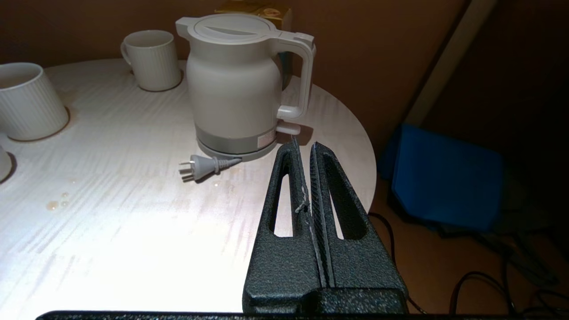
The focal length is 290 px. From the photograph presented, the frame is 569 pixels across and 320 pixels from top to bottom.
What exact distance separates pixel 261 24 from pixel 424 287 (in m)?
0.61

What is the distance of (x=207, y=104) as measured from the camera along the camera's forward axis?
1.223ft

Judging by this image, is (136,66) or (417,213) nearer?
(136,66)

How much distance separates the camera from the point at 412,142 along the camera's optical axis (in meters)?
0.72

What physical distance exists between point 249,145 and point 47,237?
265 mm

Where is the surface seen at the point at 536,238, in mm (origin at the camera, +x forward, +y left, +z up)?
(687, -609, -187)

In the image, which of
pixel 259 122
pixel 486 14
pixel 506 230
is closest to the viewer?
pixel 259 122

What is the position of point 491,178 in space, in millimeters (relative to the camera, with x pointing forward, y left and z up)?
(711, -517, -44)

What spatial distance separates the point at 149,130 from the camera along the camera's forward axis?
1.556 ft

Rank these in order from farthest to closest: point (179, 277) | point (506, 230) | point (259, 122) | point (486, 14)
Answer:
point (506, 230) > point (486, 14) > point (259, 122) > point (179, 277)

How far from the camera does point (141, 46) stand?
0.58m

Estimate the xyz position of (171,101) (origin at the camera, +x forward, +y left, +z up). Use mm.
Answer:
(537, 213, 111)

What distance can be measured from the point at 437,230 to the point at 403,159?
0.20 metres

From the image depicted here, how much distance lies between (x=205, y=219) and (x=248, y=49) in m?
0.21

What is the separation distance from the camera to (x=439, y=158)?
28.38 inches

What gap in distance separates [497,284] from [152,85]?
2.739 ft

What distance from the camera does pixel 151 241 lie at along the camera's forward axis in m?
0.33

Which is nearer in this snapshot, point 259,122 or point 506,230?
point 259,122

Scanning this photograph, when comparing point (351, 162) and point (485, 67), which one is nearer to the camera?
point (351, 162)

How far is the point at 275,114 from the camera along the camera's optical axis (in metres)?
0.42

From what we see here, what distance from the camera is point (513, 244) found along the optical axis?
2.226ft

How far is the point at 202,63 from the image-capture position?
1.131 feet

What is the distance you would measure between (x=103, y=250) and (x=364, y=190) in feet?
1.11
